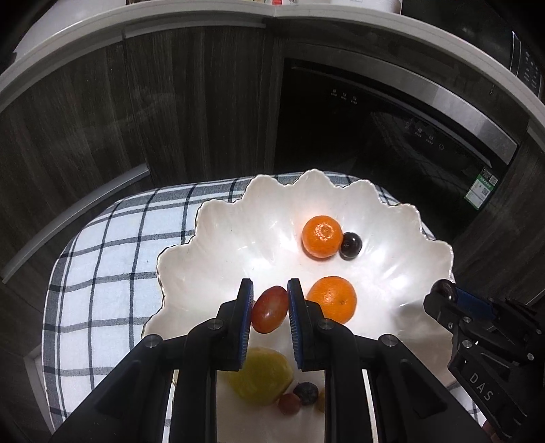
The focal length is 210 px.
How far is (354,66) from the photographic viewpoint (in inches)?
12.52

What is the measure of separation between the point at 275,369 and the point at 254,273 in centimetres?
10.3

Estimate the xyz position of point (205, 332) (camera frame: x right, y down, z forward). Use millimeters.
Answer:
(-25, 39, 73)

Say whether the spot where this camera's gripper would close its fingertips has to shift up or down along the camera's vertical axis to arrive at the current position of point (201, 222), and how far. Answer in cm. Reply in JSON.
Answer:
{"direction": "up", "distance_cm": 4.4}

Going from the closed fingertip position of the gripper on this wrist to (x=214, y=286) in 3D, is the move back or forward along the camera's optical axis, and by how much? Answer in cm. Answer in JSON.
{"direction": "forward", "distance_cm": 4.9}

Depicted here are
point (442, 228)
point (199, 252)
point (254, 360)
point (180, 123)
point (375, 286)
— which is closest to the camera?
point (254, 360)

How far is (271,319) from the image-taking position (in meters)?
0.11

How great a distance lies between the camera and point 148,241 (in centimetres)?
23.0

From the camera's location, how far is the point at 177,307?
14.2 cm

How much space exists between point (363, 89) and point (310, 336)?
1.559ft

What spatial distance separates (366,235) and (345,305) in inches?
3.90

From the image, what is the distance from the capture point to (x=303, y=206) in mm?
227

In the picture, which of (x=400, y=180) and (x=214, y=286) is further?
(x=400, y=180)

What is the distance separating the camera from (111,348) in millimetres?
142

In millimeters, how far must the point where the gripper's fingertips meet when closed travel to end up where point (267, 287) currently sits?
74

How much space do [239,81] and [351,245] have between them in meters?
0.50

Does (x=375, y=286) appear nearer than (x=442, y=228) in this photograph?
Yes

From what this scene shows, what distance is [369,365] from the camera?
0.06 metres

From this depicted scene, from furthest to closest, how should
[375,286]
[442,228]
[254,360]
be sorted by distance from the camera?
[442,228], [375,286], [254,360]

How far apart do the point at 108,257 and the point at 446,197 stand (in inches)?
23.58

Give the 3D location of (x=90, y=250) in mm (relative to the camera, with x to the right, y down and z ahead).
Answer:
(-246, 25, 207)

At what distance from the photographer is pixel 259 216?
212mm

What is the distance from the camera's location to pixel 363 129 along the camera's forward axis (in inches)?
15.90

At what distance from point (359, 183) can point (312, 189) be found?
0.185 ft

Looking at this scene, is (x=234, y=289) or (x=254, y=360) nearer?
(x=254, y=360)

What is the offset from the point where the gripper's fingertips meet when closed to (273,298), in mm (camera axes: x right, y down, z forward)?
(2, 4, -13)

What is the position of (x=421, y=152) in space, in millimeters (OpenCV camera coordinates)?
(312, -163, 324)
